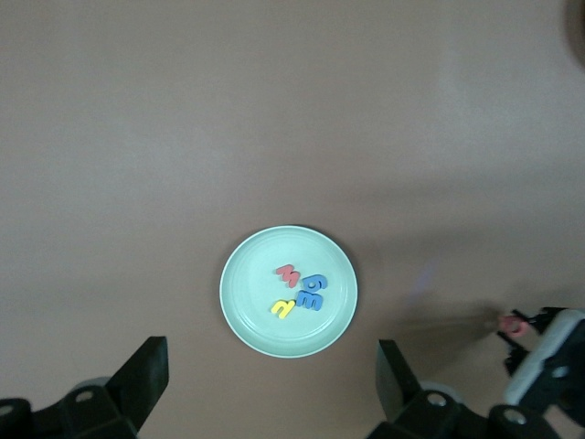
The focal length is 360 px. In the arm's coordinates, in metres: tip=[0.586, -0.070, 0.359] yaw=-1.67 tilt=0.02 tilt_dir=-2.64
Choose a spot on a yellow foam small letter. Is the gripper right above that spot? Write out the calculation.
Yellow foam small letter: at (283, 305)
Spot straight below the gripper: (285, 240)
Error right in the image ≈ -0.006 m
Error up in the image ≈ -0.099 m
Image right, in the arm's axes = (cos(yaw), sin(yaw)) = (cos(-1.67), sin(-1.67)) = (-0.099, -0.995)
Image up, in the arm's axes = (-sin(yaw), cos(yaw)) = (0.995, -0.099)
Move = error right × image right + error up × image up = -0.006 × (-0.099, -0.995) + (-0.099) × (0.995, -0.099) = (-0.098, 0.016) m
Target = tip + move = (0.586, -0.070) + (-0.098, 0.016) = (0.488, -0.054) m
Length of the move = √((-0.098)² + 0.016²) = 0.099 m
Lined up (within 0.02 m)? 0.099 ≥ 0.02, so no
